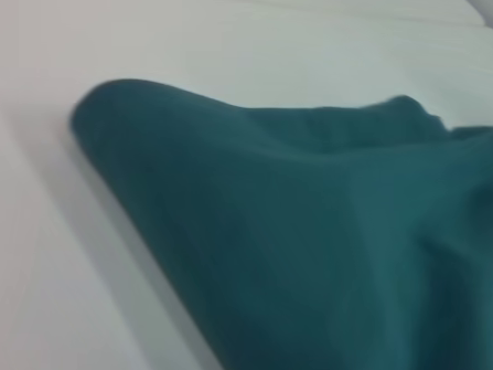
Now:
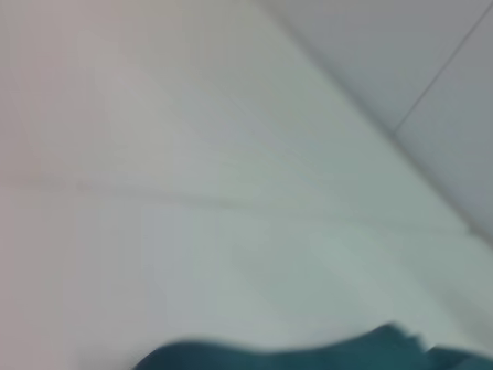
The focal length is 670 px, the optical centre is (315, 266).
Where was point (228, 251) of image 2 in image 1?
[179, 39]
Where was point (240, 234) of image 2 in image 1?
[198, 18]
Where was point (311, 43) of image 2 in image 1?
out of view
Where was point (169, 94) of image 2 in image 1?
out of view
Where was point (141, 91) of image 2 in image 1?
out of view
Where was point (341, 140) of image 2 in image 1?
out of view
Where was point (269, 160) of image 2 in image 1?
out of view
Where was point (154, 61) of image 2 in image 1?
out of view
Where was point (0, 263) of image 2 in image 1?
out of view
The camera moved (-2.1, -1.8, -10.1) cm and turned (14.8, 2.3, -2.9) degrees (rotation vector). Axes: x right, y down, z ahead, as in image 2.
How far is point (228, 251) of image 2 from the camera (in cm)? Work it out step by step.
Match in image 1: (179, 39)
Lens distortion: small
Corrected for the turn = (179, 39) rotated by (-14.8, -2.3, 2.9) degrees = (165, 212)
Disparity in x = 165 - 228 = -63 px
Pixels from centre = 165 - 315 = -150 px
Depth = (focal length * move right - pixels from centre * move ahead) / disparity = (670 * (-2.1) - (-150) * (-10.1)) / (-63) = (-1407 - 1515) / (-63) = -2922 / (-63) = 46.4 cm
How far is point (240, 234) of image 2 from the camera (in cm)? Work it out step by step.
Match in image 1: (198, 18)
Lens distortion: small
Corrected for the turn = (198, 18) rotated by (-14.8, -2.3, 2.9) degrees = (186, 194)
Disparity in x = 186 - 240 = -54 px
Pixels from centre = 186 - 315 = -129 px
Depth = (focal length * move right - pixels from centre * move ahead) / disparity = (670 * (-2.1) - (-129) * (-10.1)) / (-54) = (-1407 - 1302.9) / (-54) = -2709.9 / (-54) = 50.2 cm
